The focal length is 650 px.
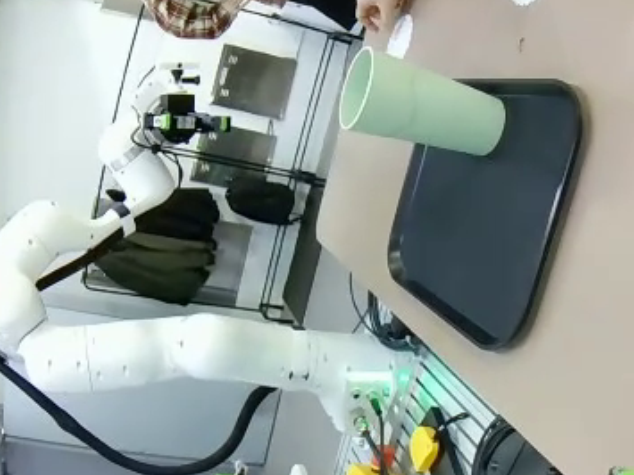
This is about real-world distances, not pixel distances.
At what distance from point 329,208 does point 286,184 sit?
3278mm

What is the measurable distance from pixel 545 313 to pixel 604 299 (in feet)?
0.25

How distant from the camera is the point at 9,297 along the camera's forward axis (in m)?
0.97

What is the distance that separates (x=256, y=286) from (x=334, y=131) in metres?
1.27

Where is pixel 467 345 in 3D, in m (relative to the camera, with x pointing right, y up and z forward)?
(0.153, -0.110, 0.642)

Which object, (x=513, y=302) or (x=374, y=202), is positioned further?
(x=374, y=202)

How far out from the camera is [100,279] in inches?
177.52

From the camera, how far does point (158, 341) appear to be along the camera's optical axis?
101.1 cm

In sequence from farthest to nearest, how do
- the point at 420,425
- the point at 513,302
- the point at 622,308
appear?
the point at 420,425, the point at 513,302, the point at 622,308

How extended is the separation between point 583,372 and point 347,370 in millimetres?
638

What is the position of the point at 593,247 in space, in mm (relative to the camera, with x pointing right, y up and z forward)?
(221, -5, 486)

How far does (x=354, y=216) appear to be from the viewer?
1.05 m

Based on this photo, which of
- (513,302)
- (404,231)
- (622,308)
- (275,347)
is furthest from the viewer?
(275,347)

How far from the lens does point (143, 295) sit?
14.385 feet

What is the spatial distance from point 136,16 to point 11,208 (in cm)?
153.0

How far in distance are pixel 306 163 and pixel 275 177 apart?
26.3 centimetres

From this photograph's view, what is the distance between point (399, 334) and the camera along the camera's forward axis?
1084mm

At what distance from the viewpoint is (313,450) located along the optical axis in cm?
384.8

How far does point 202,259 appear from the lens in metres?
4.26

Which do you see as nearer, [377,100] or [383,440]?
[377,100]

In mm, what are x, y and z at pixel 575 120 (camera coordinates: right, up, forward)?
(220, 106, 523)

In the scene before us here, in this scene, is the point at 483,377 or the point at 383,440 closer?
the point at 483,377

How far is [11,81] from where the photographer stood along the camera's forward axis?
3.96 metres
